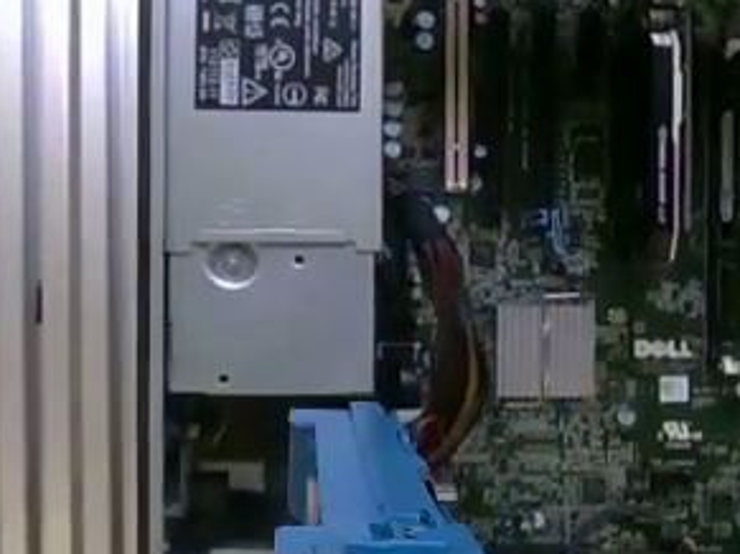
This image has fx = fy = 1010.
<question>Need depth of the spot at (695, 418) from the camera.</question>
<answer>~474 mm.</answer>
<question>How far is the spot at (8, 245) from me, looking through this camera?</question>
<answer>~483 mm.</answer>
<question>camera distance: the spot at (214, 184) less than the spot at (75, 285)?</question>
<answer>Yep.</answer>
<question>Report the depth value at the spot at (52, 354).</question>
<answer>~483 mm.</answer>
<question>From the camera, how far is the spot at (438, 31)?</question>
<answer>~466 mm.</answer>
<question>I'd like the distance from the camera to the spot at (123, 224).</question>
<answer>~488 mm.</answer>
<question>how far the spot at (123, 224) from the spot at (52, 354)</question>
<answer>~73 mm.</answer>
